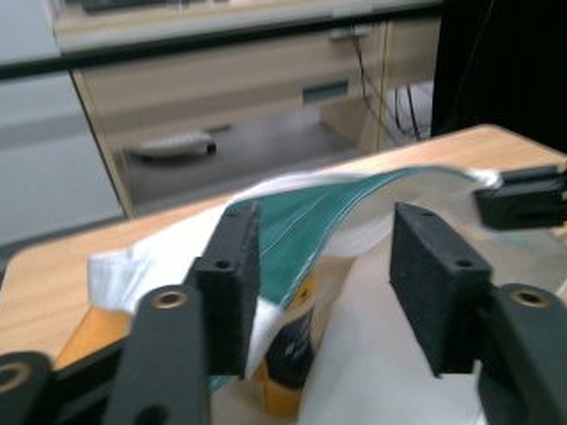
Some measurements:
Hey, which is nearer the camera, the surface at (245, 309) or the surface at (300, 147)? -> surface at (245, 309)
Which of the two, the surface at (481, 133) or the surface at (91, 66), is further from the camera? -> surface at (91, 66)
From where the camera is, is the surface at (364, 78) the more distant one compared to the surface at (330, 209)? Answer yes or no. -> Yes.
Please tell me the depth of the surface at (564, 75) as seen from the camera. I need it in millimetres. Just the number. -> 1320
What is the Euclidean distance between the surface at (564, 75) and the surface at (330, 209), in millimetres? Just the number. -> 1566
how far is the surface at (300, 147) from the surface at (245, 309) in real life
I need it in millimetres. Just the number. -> 2002
